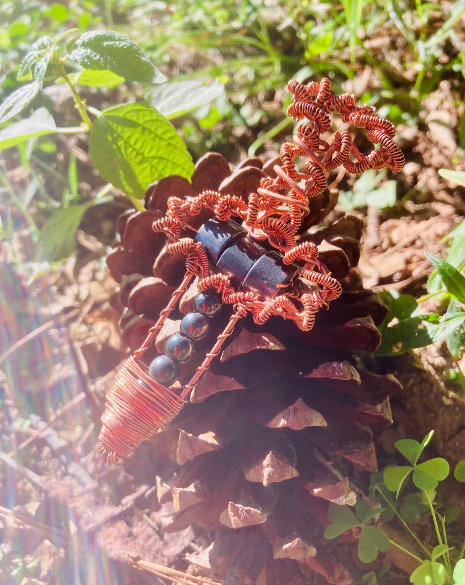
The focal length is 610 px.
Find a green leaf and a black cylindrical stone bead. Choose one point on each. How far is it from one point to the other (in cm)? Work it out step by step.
Green leaf: at (137, 148), depth ≈ 18.8 cm
Black cylindrical stone bead: at (269, 276), depth ≈ 14.8 cm
Difference in the image plane ≈ 5.6 cm
Depth difference = 18.8 - 14.8 = 4.0 cm
Total distance = sqrt(difference in the image plane^2 + depth difference^2) = sqrt(5.6^2 + 4.0^2) = 6.9 cm
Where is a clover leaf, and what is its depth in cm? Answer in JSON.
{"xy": [419, 471], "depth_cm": 16.0}
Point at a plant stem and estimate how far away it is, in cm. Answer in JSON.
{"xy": [435, 522], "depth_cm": 15.6}
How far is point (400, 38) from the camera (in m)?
0.241
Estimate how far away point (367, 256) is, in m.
0.209
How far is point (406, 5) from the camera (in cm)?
23.9
